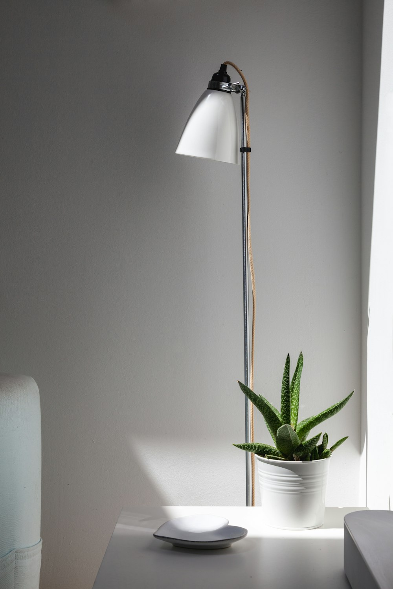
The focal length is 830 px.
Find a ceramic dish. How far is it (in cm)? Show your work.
Pixel: (200, 532)
Edges: (155, 531), (246, 533)
Apparent span = √((246 - 155)² + (533 - 531)²) = 91 px
Actual span ≈ 14.7 cm
Distance = focal length × actual span / apparent span = 830 × 14.7 / 91 = 134.1 cm
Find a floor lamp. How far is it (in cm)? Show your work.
Pixel: (225, 147)
Edges: (222, 65), (250, 503)
Apparent span = √((250 - 222)² + (503 - 65)²) = 439 px
Actual span ≈ 89.3 cm
Distance = focal length × actual span / apparent span = 830 × 89.3 / 439 = 168.8 cm
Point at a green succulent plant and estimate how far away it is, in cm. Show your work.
Pixel: (290, 425)
Edges: (286, 357), (306, 460)
Apparent span = √((306 - 286)² + (460 - 357)²) = 105 px
Actual span ≈ 18.4 cm
Distance = focal length × actual span / apparent span = 830 × 18.4 / 105 = 145.4 cm
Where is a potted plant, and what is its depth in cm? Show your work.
Pixel: (291, 458)
Edges: (288, 355), (295, 528)
Apparent span = √((295 - 288)² + (528 - 355)²) = 173 px
Actual span ≈ 29.8 cm
Distance = focal length × actual span / apparent span = 830 × 29.8 / 173 = 143.0 cm
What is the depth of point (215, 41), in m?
1.908
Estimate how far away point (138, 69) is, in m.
1.918
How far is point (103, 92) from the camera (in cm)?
192.0
